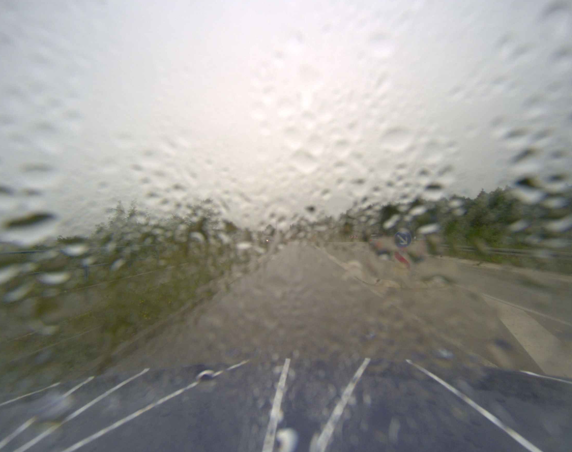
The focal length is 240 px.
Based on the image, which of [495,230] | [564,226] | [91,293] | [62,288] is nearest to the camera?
[62,288]

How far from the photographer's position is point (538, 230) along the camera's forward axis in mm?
53015

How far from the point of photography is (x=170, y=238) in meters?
22.7

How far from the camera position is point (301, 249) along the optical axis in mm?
27881

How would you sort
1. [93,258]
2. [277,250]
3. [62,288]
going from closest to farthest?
[62,288] → [93,258] → [277,250]

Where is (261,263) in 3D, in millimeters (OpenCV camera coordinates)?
(-1602, 2468, 15041)

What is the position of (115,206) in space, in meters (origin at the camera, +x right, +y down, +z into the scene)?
(-9.89, -1.10, 13.86)

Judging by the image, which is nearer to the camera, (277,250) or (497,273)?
(497,273)

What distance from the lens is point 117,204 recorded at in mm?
13784

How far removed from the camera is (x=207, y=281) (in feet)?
26.5

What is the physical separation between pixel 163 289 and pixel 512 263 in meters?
15.7

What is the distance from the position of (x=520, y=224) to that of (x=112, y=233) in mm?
76312

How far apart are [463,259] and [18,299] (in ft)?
64.8

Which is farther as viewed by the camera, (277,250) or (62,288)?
(277,250)

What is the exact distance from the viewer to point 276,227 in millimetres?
75808

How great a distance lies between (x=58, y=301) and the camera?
6.49 m

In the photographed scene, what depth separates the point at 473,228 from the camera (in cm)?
3004

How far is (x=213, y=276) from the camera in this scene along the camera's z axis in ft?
28.4

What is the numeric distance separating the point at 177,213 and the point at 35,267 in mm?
36409

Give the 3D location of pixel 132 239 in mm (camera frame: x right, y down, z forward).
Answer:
(-8583, 799, 13274)

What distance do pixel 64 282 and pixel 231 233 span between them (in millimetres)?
61888

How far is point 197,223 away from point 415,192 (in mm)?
25413

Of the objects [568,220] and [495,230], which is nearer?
[495,230]
